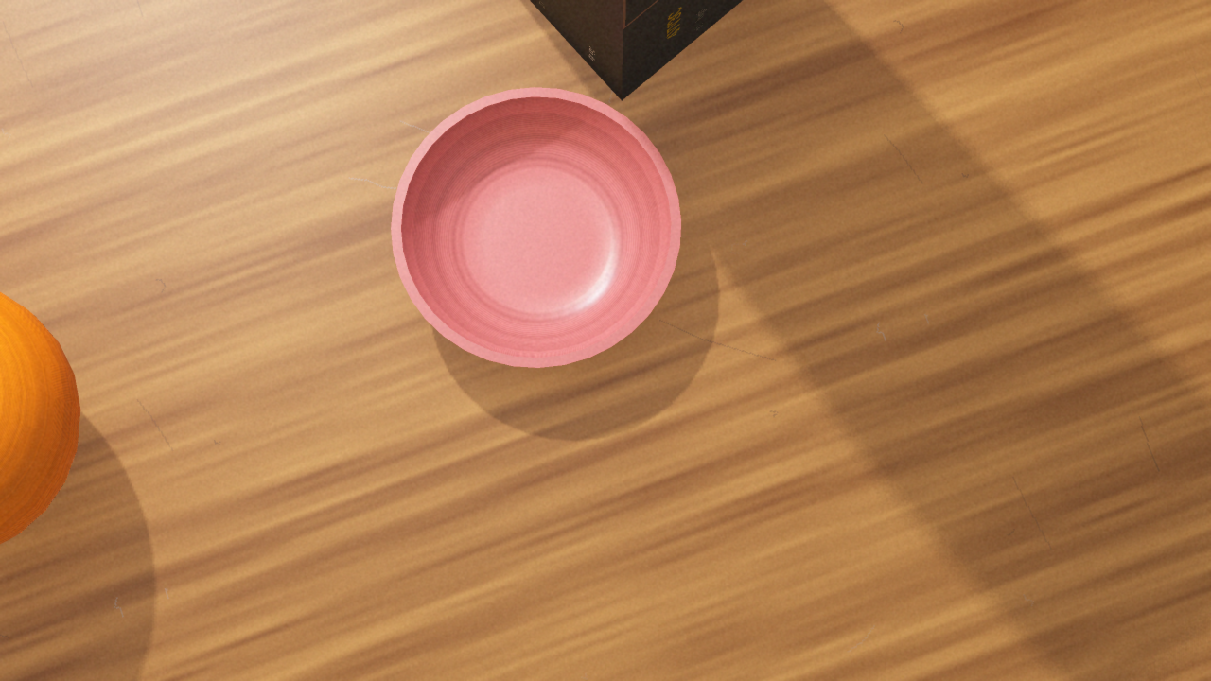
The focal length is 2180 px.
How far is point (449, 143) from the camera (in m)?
0.654
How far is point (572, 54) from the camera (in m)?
0.676
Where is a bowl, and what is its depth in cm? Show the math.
Location: (535, 227)
Edges: (435, 328), (636, 127)
Span in pixels = sqrt((636 - 435)^2 + (328 - 127)^2) = 284 px
Actual span ≈ 8.5 cm
Distance from the camera = focal length * actual span / span in pixels = 2180 * 8.5 / 284 = 65.2 cm
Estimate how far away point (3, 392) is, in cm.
58.7
